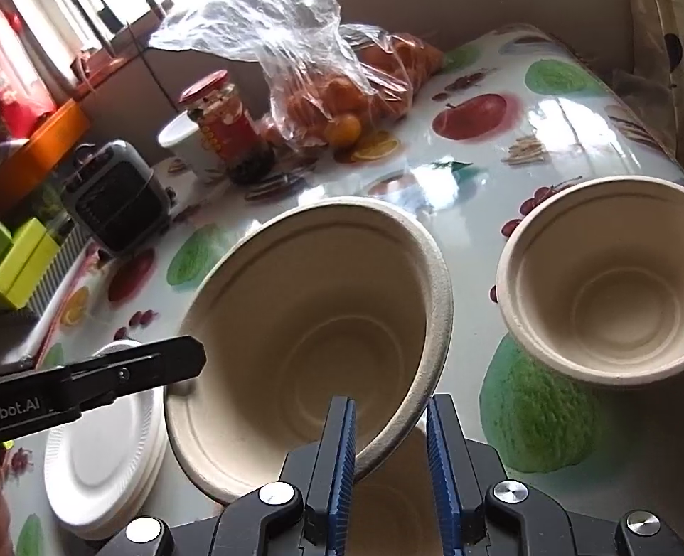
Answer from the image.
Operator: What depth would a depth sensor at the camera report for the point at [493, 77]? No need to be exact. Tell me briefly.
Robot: In this image, the depth of the point at [493, 77] is roughly 0.45 m.
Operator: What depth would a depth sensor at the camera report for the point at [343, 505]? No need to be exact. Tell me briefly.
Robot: In this image, the depth of the point at [343, 505] is roughly 0.08 m.
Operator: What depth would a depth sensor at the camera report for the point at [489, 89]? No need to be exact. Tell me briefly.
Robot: In this image, the depth of the point at [489, 89] is roughly 0.44 m.
